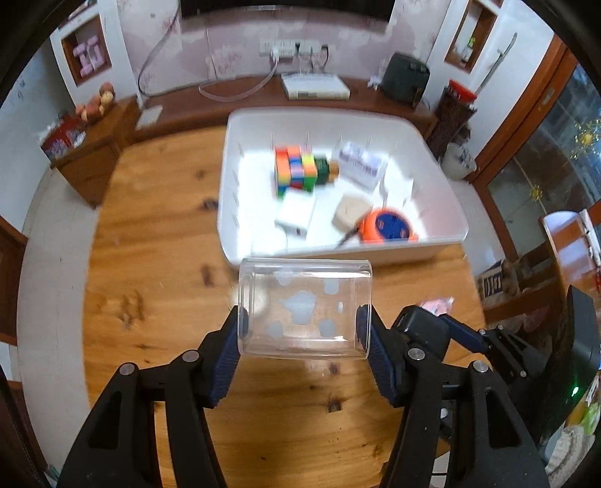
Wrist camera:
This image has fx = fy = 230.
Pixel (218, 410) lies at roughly 8.4 in from the camera.
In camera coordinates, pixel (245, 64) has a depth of 37.3 in.
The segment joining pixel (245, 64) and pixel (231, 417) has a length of 57.5 in.
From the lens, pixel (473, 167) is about 47.3 in away.
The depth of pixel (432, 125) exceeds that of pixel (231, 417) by 34.8 in.
